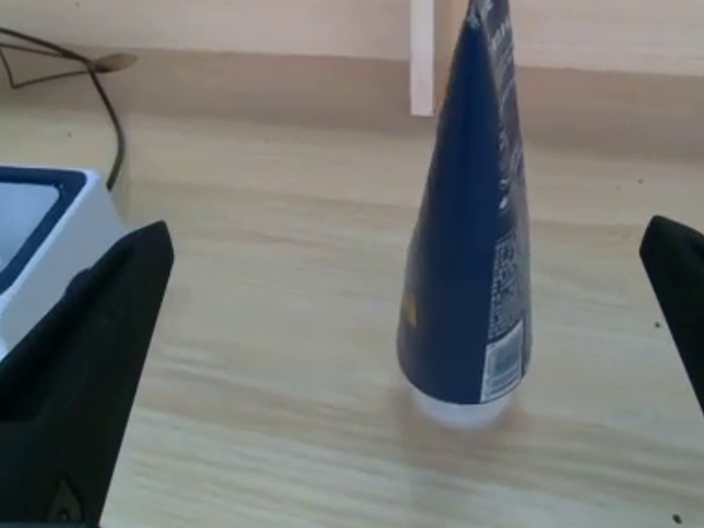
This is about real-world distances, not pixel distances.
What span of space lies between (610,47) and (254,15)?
1.019 feet

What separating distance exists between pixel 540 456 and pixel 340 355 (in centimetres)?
10.5

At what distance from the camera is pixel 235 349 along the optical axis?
0.312 m

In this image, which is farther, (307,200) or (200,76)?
(200,76)

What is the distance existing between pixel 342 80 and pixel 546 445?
1.245ft

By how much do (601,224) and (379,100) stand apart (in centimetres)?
22.1

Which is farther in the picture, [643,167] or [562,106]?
[562,106]

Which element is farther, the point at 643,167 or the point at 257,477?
the point at 643,167

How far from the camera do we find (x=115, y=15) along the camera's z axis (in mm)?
598

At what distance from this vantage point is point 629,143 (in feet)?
1.361

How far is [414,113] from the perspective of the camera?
47.7cm

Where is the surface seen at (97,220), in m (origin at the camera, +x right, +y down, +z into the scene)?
(-0.134, -0.023, 0.323)

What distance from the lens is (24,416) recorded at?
7.9 cm

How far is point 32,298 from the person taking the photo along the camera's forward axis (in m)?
0.281

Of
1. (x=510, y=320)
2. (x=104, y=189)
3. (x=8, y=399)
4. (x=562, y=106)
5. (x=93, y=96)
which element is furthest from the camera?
(x=93, y=96)

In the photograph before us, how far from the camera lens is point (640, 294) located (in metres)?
0.316

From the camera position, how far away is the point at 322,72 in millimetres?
550

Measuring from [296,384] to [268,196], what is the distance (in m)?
0.163

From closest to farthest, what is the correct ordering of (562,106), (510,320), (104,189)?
(510,320) < (104,189) < (562,106)

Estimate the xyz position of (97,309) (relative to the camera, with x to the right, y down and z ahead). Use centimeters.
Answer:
(-3.9, 0.7, 9.4)

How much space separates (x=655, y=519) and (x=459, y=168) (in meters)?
0.168

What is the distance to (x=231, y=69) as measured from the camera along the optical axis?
57.6 cm

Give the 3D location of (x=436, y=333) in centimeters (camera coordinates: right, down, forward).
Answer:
(3.1, 2.5, 21.5)
